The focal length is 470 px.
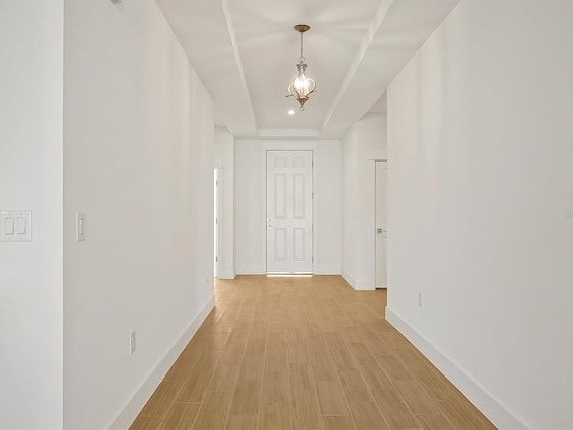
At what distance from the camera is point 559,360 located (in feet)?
6.73

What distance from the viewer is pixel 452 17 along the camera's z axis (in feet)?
10.6

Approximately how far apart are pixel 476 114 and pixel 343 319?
294 cm

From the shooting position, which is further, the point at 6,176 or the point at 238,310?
the point at 238,310

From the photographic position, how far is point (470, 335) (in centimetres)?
296

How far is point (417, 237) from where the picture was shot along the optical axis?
160 inches

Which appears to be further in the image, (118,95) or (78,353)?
(118,95)

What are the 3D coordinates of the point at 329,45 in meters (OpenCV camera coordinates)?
(0.39, -1.54, 4.33)

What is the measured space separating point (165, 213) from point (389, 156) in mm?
2613

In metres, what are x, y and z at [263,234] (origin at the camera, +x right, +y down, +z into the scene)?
(-0.42, 0.36, 8.78)

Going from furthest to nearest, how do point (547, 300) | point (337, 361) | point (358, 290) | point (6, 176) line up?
point (358, 290) > point (337, 361) > point (547, 300) > point (6, 176)

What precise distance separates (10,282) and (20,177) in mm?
397

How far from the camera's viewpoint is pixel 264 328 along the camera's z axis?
4.74m

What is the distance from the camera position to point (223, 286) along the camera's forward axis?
741 cm

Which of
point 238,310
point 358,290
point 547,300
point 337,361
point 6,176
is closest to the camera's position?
point 6,176

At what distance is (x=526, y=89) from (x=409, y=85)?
2024mm

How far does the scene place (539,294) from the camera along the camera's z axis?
2.20 metres

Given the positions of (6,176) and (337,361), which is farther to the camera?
(337,361)

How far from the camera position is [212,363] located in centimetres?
360

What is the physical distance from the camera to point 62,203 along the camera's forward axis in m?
1.77

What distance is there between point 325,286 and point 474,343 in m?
4.64

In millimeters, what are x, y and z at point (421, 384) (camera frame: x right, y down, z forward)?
(904, 1136, 3201)

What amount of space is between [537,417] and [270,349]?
2.21 meters
